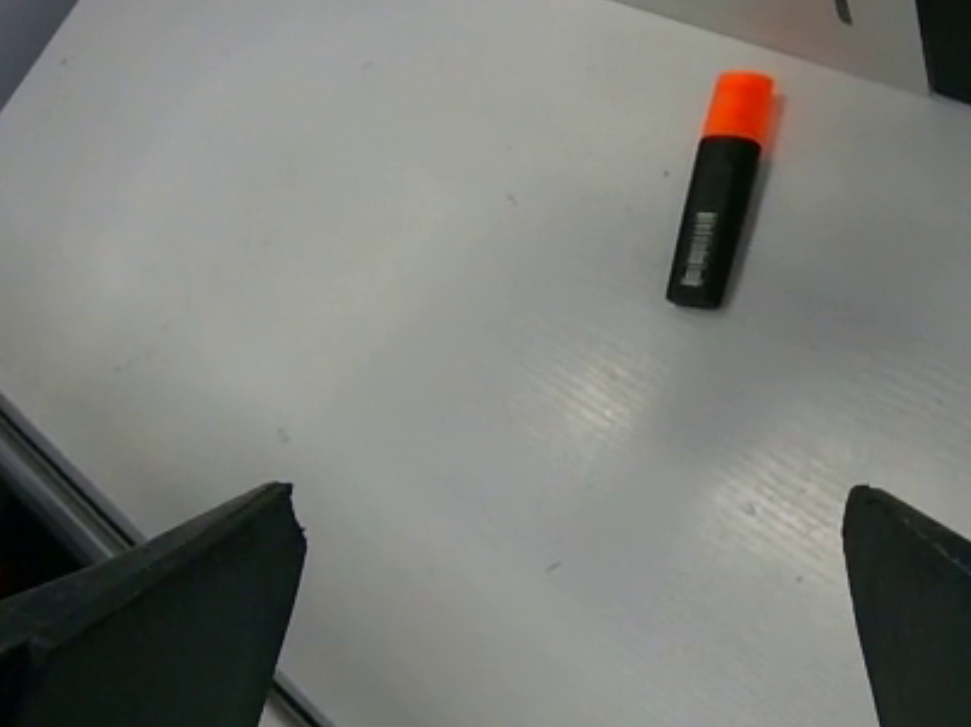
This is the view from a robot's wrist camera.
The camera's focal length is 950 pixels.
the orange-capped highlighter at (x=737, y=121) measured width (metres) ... 0.025
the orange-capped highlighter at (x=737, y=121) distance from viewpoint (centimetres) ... 39.9
